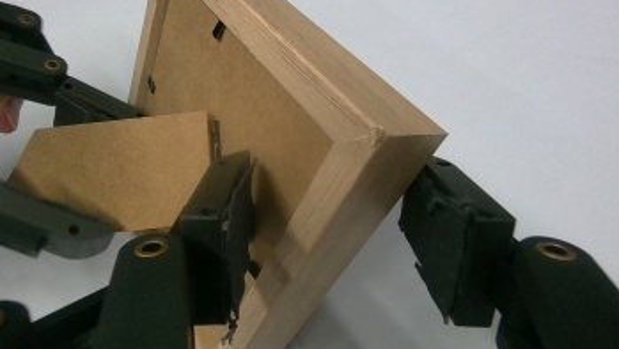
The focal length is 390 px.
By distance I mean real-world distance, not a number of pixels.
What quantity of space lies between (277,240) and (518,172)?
0.15 metres

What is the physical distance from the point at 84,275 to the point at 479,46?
0.26m

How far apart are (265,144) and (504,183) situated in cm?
14.0

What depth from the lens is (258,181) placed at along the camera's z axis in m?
0.09

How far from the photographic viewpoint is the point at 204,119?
101 mm

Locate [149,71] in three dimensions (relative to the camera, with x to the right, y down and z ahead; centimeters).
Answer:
(-6.7, -4.3, 15.6)

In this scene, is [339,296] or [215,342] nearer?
[215,342]

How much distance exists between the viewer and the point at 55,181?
13.2 centimetres

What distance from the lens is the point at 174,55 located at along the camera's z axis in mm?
133

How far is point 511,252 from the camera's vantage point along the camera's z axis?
7.1 centimetres

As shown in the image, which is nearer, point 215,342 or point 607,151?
point 215,342

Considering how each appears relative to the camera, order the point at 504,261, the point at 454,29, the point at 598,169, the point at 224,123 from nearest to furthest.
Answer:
the point at 504,261 → the point at 224,123 → the point at 598,169 → the point at 454,29

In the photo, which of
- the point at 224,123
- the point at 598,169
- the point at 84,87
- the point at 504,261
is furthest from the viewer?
the point at 598,169

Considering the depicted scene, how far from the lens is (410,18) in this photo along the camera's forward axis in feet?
0.86

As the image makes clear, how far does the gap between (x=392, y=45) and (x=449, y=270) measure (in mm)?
201

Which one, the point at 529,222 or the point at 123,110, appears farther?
the point at 529,222

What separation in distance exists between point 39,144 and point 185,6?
73 mm

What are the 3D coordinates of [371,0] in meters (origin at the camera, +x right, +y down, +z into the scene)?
(0.045, -0.126, 0.279)

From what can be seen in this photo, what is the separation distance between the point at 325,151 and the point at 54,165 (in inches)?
4.25

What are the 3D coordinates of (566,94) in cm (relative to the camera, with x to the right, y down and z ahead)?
(13.8, -4.3, 21.2)

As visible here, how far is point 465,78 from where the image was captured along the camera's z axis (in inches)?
8.91

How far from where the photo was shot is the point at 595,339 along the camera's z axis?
0.05m

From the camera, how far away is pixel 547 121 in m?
0.20
